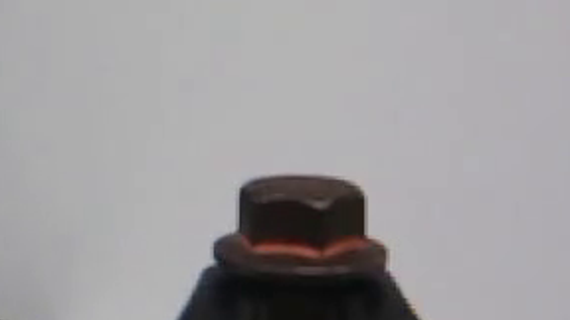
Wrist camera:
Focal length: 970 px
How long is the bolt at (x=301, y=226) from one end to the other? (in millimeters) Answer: 14 millimeters.
